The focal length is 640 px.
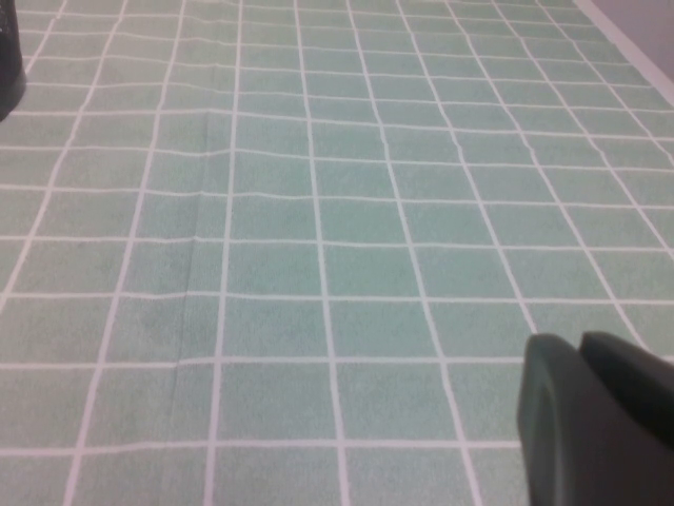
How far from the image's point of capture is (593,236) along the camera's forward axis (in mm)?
380

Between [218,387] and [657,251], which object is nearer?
[218,387]

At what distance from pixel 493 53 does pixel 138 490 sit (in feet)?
1.542

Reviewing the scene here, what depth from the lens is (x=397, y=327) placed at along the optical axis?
0.311 metres

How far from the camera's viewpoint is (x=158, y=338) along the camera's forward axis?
290mm

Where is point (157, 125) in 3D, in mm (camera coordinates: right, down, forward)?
(-117, -93, 422)

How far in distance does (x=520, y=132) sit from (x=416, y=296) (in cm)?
19.9

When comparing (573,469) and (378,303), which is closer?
(573,469)

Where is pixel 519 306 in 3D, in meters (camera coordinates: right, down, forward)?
(0.095, 0.020, 0.330)

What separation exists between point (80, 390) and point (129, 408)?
2.3 cm

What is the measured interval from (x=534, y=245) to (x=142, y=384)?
0.746ft

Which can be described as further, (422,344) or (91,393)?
(422,344)

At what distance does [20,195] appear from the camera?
0.357 m

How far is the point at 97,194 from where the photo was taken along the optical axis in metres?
0.364

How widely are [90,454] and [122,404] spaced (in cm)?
2.4

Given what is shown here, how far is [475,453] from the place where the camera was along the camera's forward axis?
26.3 cm

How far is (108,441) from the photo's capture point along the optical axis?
250mm

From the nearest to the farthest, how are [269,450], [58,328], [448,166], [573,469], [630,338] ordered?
[573,469]
[269,450]
[58,328]
[630,338]
[448,166]

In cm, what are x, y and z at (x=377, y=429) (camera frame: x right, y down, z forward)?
(1.8, 6.8, 26.6)

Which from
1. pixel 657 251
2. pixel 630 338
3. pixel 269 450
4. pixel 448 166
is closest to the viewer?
pixel 269 450

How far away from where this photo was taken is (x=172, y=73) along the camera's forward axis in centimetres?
47.8

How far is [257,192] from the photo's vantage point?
0.380 m
